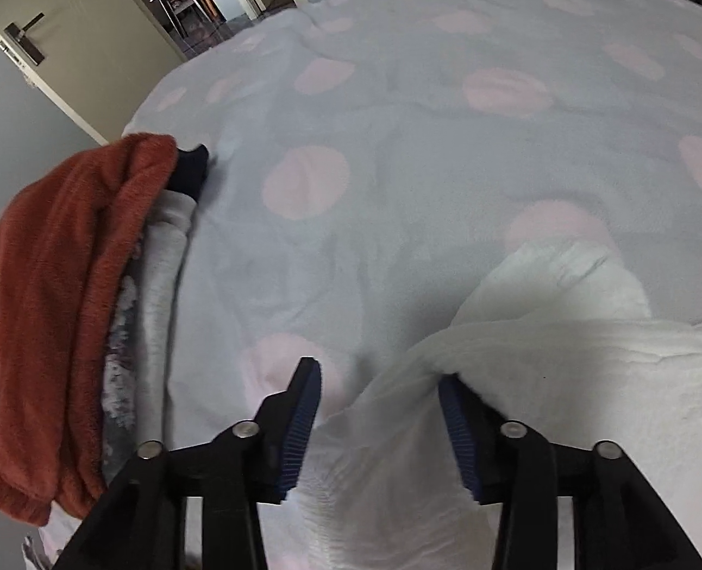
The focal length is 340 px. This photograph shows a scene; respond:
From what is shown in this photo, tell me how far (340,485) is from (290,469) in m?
0.071

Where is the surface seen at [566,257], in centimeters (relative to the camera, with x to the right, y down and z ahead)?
(9.9, -1.2, 13.1)

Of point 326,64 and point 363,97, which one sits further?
point 326,64

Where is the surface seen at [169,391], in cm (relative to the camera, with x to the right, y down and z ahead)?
(-14.2, 8.2, 22.3)

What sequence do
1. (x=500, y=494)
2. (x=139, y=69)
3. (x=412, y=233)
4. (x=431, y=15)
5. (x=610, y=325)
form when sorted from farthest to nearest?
(x=139, y=69) > (x=431, y=15) > (x=412, y=233) > (x=610, y=325) > (x=500, y=494)

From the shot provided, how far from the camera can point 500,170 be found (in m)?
0.189

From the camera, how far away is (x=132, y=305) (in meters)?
0.208

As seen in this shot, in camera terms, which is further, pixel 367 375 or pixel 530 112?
pixel 530 112

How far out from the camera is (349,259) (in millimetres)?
203

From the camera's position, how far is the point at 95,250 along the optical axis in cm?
18.2

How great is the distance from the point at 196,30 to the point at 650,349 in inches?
154.33

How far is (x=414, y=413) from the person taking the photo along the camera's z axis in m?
0.123

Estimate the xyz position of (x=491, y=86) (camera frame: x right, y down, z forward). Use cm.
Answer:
(11.2, -16.2, 21.9)

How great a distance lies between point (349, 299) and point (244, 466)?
13.4 centimetres

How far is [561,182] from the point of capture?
171mm

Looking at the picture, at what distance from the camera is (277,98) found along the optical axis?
0.310 m

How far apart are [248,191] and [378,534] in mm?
258

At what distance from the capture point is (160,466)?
61 millimetres

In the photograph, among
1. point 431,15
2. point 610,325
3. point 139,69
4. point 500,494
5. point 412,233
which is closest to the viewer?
point 500,494

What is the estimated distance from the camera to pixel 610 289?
0.112 metres

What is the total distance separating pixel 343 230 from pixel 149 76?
1.625 meters

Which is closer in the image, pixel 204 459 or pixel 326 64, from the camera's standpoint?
pixel 204 459

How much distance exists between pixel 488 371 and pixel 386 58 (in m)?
0.308
